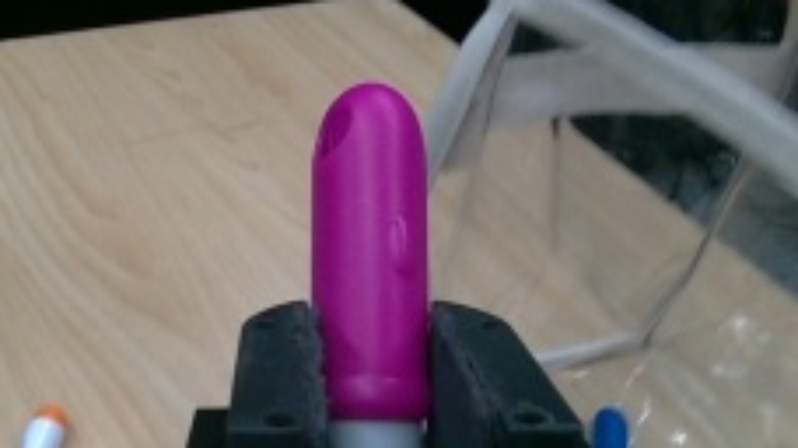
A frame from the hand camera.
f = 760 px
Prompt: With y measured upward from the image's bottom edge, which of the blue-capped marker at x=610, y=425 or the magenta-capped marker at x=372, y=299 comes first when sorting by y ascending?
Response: the blue-capped marker

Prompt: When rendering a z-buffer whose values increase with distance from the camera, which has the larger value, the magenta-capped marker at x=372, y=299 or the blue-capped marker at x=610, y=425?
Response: the blue-capped marker

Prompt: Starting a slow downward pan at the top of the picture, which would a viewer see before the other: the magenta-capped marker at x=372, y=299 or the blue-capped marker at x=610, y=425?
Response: the magenta-capped marker

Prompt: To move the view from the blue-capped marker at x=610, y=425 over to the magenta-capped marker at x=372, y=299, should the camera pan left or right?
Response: left

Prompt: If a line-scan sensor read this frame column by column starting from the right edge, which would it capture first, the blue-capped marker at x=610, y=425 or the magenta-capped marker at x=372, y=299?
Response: the blue-capped marker

